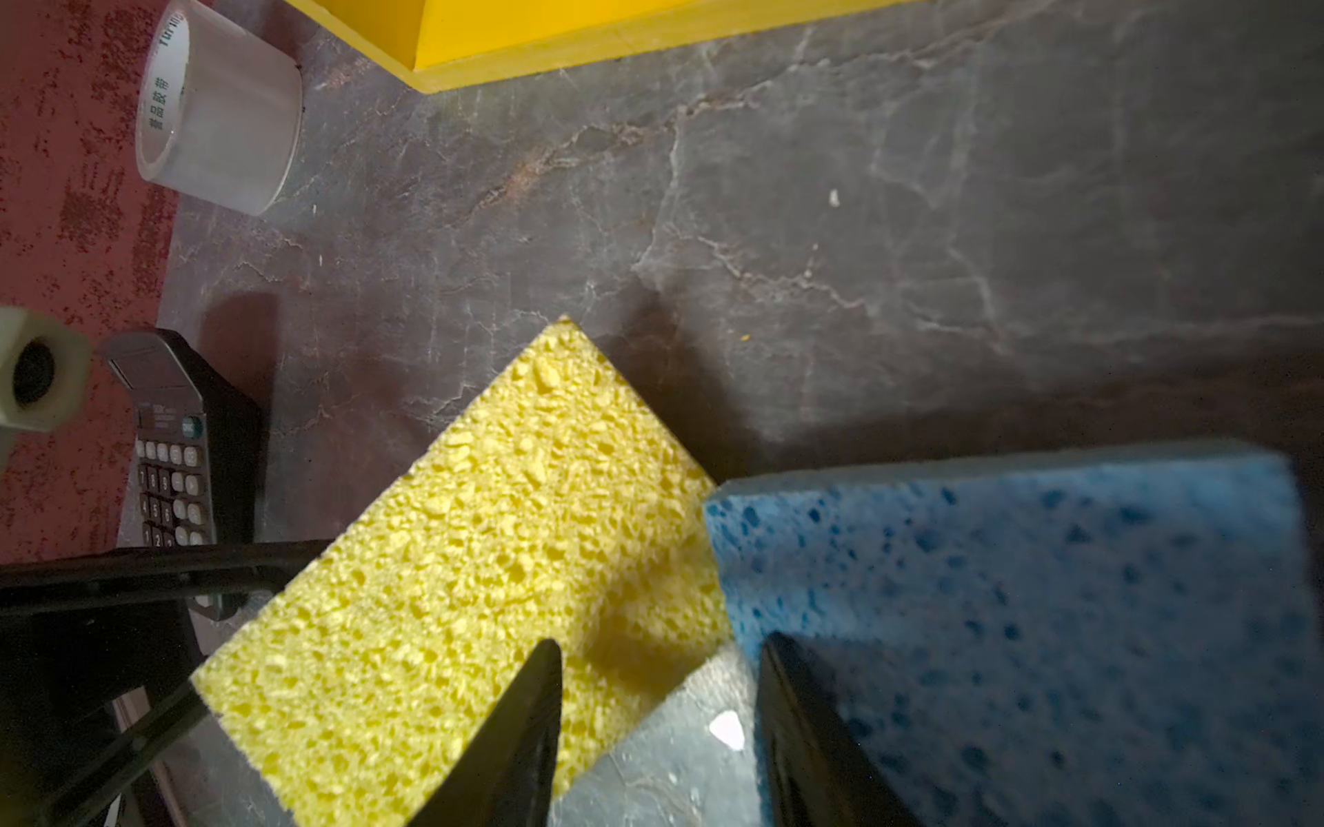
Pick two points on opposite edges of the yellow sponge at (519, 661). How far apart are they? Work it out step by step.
Real size ≈ 7.5 cm
Edges: (371, 505), (605, 751)
Size in the image = √((605 − 371)² + (751 − 505)²) = 340 px
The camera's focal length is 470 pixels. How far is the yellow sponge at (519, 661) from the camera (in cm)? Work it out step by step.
Depth = focal length × real size ÷ size in the image = 470 × 7.5 ÷ 340 = 10.4 cm
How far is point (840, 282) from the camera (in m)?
0.11
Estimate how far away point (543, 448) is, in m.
0.11
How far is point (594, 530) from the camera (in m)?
0.10
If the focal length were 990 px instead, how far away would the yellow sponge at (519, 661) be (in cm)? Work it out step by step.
Depth = focal length × real size ÷ size in the image = 990 × 7.5 ÷ 340 = 21.8 cm
